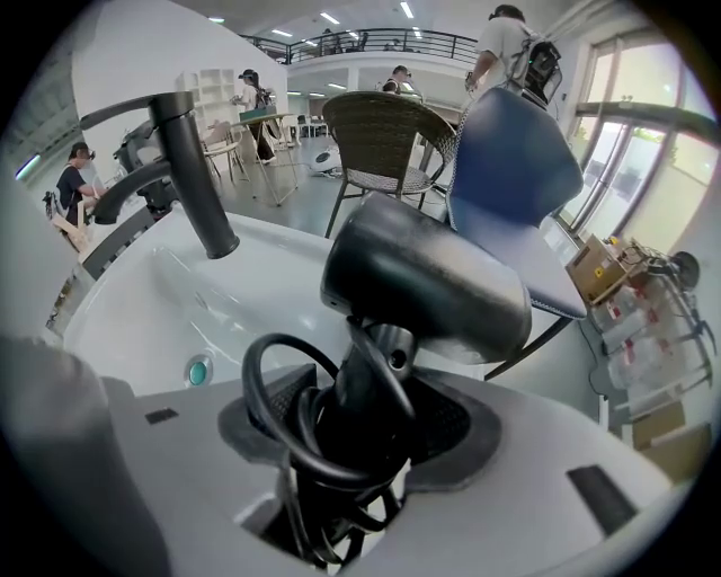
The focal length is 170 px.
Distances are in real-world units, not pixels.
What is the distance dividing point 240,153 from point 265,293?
3.28m

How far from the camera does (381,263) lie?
0.07m

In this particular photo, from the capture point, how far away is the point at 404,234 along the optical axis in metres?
0.07

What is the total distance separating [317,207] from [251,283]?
127.8 centimetres

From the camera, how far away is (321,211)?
1236 mm

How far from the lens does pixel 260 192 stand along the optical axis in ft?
4.68

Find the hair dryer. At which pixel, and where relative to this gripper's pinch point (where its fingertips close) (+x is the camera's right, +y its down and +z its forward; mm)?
(434, 282), offset (41, -54, -31)

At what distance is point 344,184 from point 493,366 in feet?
3.12

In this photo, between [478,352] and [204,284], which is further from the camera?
[204,284]

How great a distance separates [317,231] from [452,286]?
1.11 meters

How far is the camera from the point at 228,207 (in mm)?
1241

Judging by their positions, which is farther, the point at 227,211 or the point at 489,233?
the point at 227,211

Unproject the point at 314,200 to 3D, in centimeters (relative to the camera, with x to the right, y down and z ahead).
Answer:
(-39.5, -71.7, 134.6)

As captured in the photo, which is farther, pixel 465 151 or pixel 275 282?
pixel 465 151

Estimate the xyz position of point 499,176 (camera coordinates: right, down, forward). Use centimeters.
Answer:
(41.8, -32.5, 37.8)

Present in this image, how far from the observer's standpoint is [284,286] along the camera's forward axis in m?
0.16

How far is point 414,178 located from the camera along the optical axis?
0.69 meters

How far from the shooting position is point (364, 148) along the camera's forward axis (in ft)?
1.59
